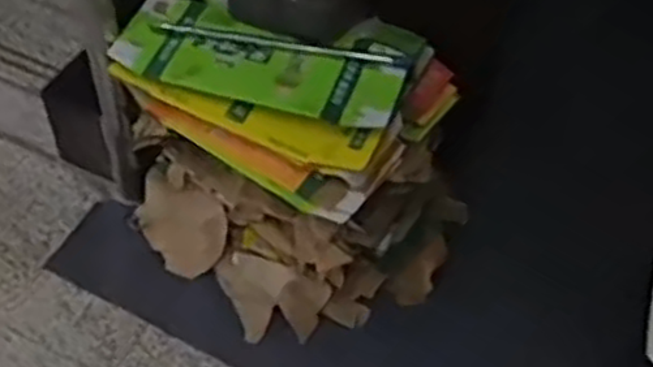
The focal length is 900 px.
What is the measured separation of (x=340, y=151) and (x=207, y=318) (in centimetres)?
48.6

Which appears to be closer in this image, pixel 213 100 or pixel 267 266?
pixel 213 100

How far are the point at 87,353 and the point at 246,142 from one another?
54.1 cm

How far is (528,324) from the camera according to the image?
189.9 centimetres

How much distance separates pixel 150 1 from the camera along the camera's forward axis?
174.5 cm

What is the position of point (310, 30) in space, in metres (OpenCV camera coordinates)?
(-0.029, -0.286, 1.681)

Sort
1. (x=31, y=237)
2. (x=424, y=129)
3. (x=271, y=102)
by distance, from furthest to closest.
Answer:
(x=31, y=237) > (x=424, y=129) > (x=271, y=102)

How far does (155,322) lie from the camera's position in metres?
1.800

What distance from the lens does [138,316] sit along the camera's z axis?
180.9 cm

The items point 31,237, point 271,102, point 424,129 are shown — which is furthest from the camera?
point 31,237

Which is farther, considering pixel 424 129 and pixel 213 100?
pixel 424 129

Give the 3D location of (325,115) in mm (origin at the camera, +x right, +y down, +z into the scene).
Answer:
(-2, -119, 1565)

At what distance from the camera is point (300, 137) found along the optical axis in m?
1.565

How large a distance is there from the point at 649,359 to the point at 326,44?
80.6 cm

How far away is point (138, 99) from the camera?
1.674m

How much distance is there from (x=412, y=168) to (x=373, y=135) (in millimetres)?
130

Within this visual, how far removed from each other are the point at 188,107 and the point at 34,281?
1.824 ft

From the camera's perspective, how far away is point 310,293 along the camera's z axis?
179.6cm

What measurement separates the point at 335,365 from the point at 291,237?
26.8 centimetres

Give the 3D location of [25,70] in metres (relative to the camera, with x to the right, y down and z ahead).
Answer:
(-0.666, -0.249, 1.972)

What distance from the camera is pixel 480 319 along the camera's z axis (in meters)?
1.902

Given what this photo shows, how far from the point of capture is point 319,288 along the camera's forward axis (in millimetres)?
1789
